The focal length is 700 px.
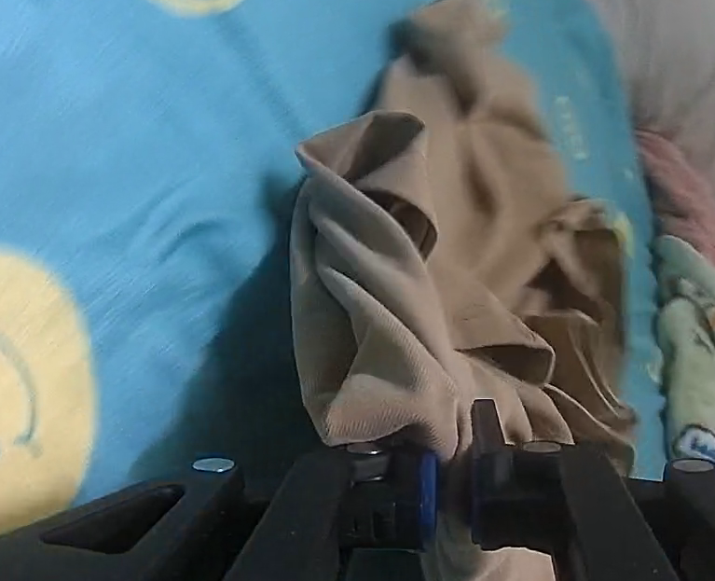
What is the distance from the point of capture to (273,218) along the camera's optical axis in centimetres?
27.4

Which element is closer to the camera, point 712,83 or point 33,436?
point 33,436

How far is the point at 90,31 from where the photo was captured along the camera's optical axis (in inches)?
8.62

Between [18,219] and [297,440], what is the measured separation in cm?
12.2

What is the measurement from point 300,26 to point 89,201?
175 mm

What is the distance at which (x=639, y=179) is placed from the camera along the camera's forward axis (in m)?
1.014

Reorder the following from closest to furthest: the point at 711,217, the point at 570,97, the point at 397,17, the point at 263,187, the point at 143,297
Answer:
the point at 143,297, the point at 263,187, the point at 397,17, the point at 570,97, the point at 711,217

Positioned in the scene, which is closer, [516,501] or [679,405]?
[516,501]

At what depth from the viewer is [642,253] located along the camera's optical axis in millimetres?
902

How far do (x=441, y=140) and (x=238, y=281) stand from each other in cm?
16.5

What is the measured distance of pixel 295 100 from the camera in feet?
1.023

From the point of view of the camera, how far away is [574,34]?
887mm

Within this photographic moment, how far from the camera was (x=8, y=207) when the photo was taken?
18.1 cm

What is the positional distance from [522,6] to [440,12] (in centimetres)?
35.7

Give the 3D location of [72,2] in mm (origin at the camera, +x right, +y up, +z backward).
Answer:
(-102, 97, -214)

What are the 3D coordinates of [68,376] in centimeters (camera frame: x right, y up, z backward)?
(-8.1, -2.4, -18.3)

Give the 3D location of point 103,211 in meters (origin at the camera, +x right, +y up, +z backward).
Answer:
(-0.080, 0.024, -0.208)

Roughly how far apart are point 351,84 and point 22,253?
0.224m

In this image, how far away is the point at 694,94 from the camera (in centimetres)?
107.2

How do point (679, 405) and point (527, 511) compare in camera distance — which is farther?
point (679, 405)

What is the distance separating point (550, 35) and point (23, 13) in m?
0.719

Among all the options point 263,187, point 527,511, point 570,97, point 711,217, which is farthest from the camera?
point 711,217

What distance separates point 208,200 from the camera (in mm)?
246
